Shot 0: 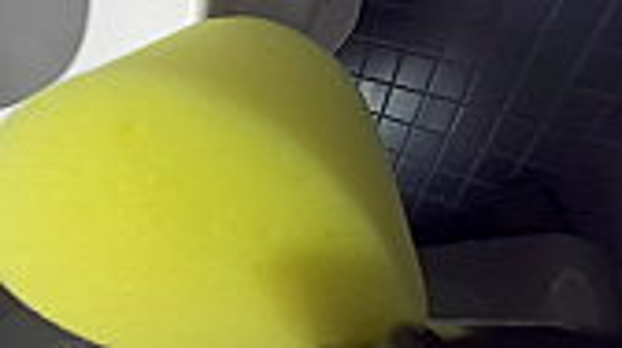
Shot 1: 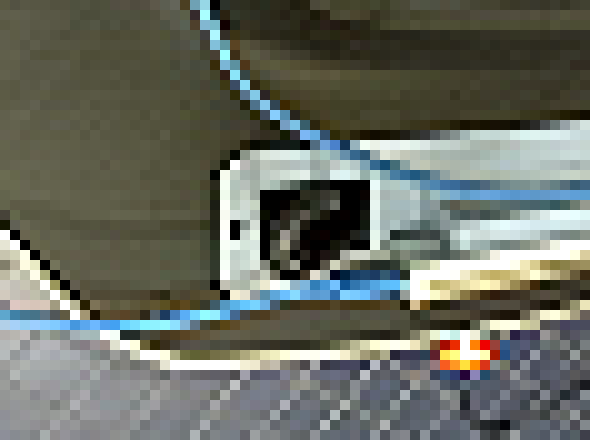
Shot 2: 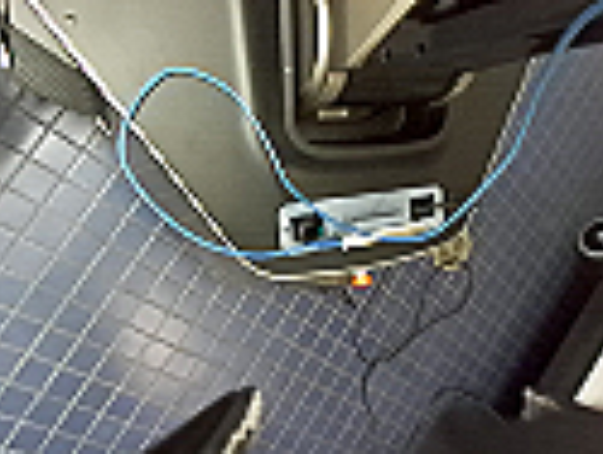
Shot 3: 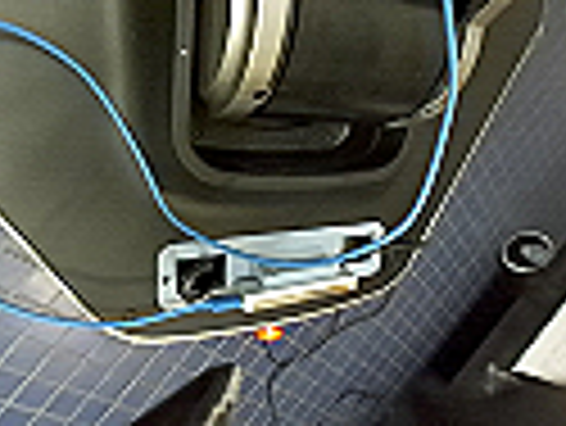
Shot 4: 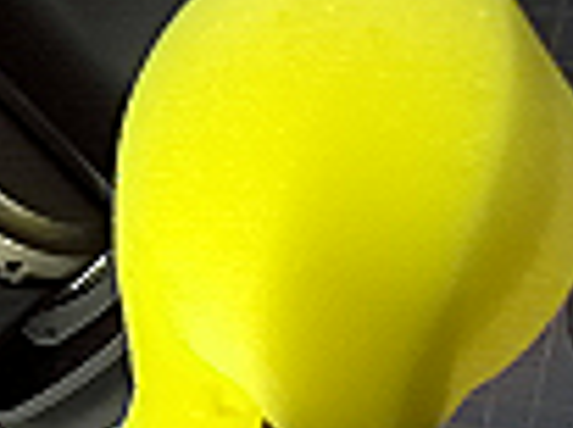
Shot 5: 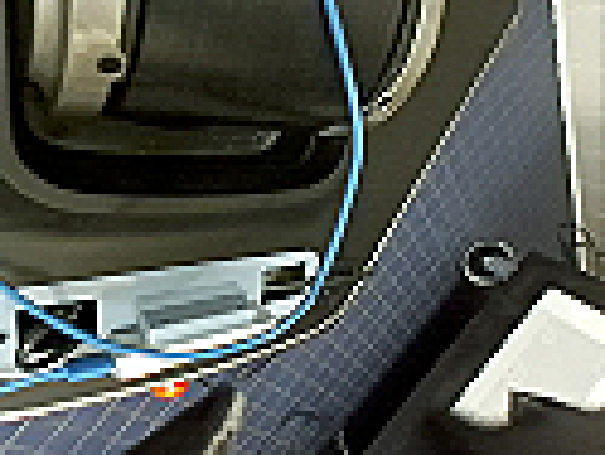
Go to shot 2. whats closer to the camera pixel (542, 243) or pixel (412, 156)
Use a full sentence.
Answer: Looking at pixel (542, 243) and pixel (412, 156), what sits nearer the lens is pixel (412, 156).
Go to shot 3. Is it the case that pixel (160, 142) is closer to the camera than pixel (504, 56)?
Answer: Yes
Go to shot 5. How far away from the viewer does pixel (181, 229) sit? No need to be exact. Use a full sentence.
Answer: Pixel (181, 229) sits 26 cm from the camera.
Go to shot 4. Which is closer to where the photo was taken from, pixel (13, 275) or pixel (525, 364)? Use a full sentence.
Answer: Out of pixel (13, 275) and pixel (525, 364), closest to the camera is pixel (13, 275).
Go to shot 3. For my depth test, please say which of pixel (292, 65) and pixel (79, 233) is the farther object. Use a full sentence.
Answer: Of the pair pixel (292, 65) and pixel (79, 233), the one farther out is pixel (79, 233).
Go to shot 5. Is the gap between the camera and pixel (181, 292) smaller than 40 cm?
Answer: Yes
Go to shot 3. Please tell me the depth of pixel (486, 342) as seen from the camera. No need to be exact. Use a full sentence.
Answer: The camera sees pixel (486, 342) at a depth of 100 cm.
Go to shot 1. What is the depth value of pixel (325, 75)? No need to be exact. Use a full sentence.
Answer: From where the picture was taken, pixel (325, 75) is about 29 cm away.
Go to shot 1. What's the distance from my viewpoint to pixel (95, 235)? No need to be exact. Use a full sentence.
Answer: The range from the camera to pixel (95, 235) is 30 cm.
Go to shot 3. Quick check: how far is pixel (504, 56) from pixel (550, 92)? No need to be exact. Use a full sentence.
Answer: The real-world distance between pixel (504, 56) and pixel (550, 92) is approximately 81 cm.
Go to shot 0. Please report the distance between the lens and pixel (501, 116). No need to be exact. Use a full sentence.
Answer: Along the camera's viewing axis, pixel (501, 116) is 47 cm out.
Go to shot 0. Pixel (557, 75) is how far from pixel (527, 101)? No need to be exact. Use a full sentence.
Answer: The actual distance between pixel (527, 101) and pixel (557, 75) is close to 4 cm.
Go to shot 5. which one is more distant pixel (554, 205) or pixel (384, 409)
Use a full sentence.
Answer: For pixel (554, 205) versus pixel (384, 409), the deeper object is pixel (554, 205).
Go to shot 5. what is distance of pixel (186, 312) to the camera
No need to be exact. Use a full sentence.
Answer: In camera coordinates, pixel (186, 312) has a depth of 26 cm.
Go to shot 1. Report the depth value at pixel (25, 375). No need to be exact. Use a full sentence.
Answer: In camera coordinates, pixel (25, 375) has a depth of 68 cm.
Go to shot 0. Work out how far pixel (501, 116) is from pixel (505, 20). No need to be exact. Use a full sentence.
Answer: A straight line from pixel (501, 116) to pixel (505, 20) would be 13 cm long.
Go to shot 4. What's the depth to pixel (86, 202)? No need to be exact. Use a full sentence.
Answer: The z-distance from the camera to pixel (86, 202) is 25 cm.
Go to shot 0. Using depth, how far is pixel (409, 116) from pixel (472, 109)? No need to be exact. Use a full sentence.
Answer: The Euclidean distance from pixel (409, 116) to pixel (472, 109) measures 9 cm.
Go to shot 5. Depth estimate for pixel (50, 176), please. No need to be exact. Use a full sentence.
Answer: Seen from the camera, pixel (50, 176) lies at a depth of 20 cm.
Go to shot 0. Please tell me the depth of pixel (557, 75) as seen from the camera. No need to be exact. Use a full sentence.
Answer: Pixel (557, 75) sits 42 cm from the camera.
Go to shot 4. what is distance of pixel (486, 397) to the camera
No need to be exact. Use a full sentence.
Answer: Along the camera's viewing axis, pixel (486, 397) is 69 cm out.
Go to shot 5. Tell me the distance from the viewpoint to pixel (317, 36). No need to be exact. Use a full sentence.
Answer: Measured from the camera, pixel (317, 36) is 18 cm away.
